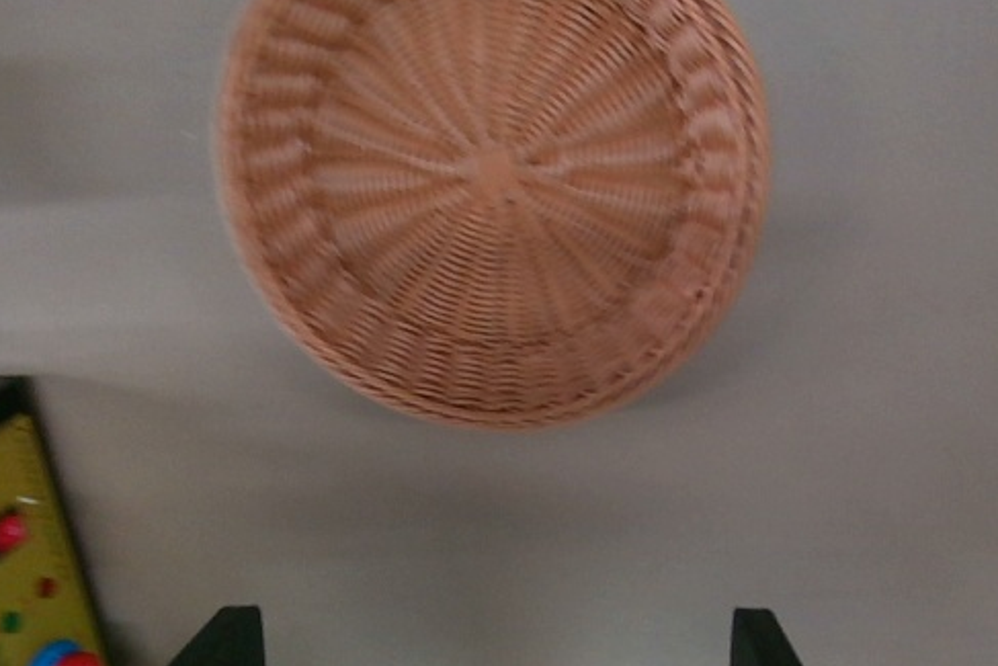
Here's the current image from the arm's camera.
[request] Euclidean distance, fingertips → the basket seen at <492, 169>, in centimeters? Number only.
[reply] 34.3
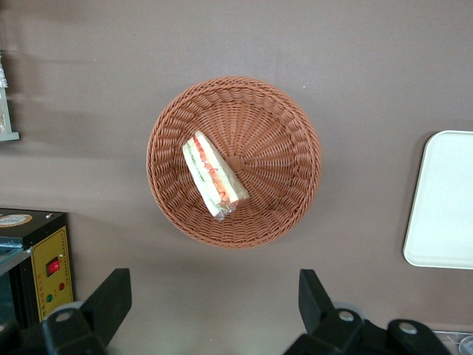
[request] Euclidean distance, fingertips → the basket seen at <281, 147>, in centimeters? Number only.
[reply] 37.4
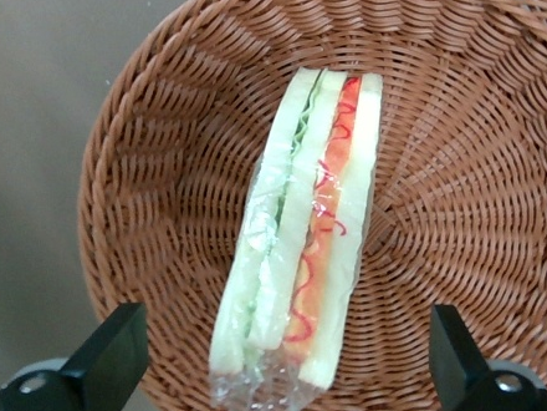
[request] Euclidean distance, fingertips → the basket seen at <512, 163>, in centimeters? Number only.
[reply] 16.7
